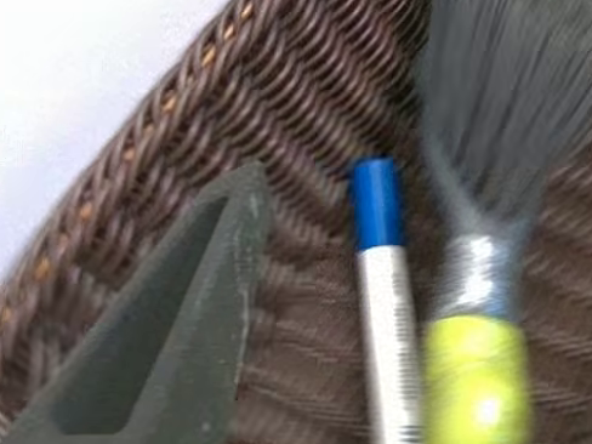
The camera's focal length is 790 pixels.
What depth would a depth sensor at the camera report for the white marker pen at pixel x=392, y=349? In centimetres, please. Number only. 28.2
How far into the scene is the point at x=331, y=192, counting from the camera? In centimetres, please. Number only. 32.0
Does the camera see the point at x=138, y=325 at a greater distance than the point at x=257, y=144? Return a boolean. False
Measure how far the point at x=257, y=144 and the white marker pen at pixel x=392, y=349 are from each other. In centimetres, please. Number only. 8.7
Between the point at x=479, y=112 and the point at x=144, y=308, which is further from where the shot was taken? point at x=479, y=112
Along the viewing direction, how far away is the point at x=476, y=154? In centimetres, please. Number only. 26.2
Quick one: depth of the point at x=45, y=356? In centimetres, please. Number only. 24.9
I want to know how far the point at x=45, y=356 is from the point at x=138, y=325. In centimetres, please. Number only. 16.2
